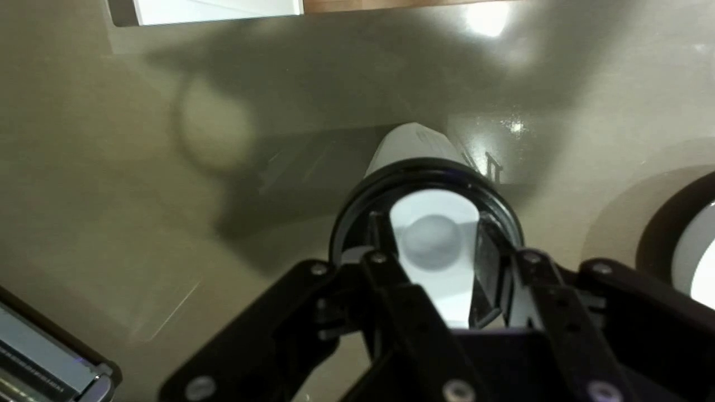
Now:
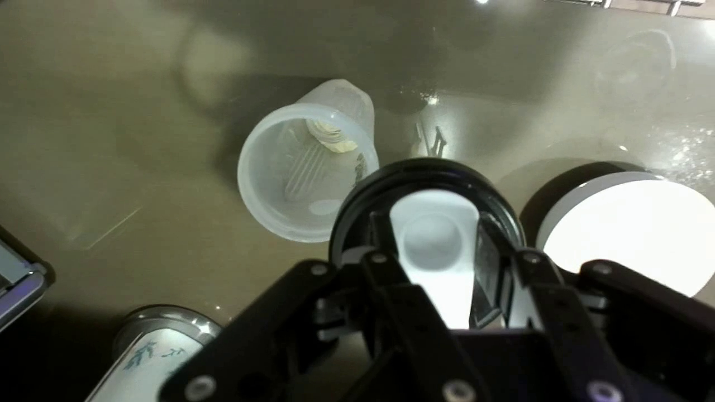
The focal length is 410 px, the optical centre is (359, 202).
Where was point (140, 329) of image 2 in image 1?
out of view
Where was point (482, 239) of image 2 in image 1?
on the gripper
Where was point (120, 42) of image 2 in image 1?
[168, 121]
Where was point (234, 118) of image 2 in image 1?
[294, 182]
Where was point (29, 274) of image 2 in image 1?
[95, 380]
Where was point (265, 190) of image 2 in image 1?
hidden
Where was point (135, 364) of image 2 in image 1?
out of view
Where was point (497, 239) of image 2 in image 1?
on the gripper
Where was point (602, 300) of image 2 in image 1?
on the gripper
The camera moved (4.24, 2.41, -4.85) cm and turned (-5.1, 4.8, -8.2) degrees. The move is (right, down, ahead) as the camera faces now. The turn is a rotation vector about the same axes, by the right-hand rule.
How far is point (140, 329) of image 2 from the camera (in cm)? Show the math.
In image 1: out of view, so can't triangulate
Estimated depth ≈ 55.3 cm
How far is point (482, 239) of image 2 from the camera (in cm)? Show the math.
In image 1: it moves with the camera, so can't triangulate
Estimated depth ≈ 16.2 cm
